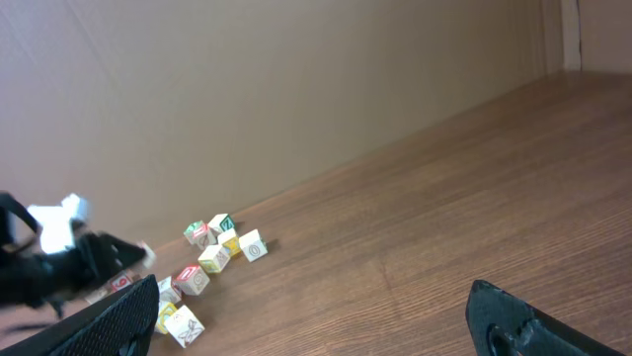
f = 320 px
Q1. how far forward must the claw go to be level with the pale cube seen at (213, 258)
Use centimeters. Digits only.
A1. 30.7

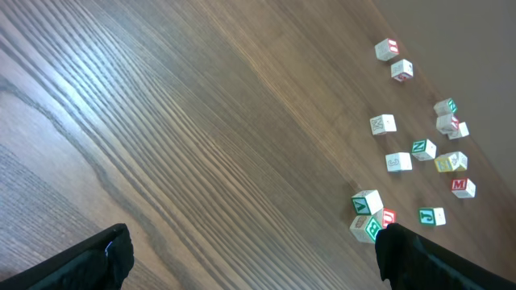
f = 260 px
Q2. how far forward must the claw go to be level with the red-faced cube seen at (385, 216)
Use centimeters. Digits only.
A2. 24.0

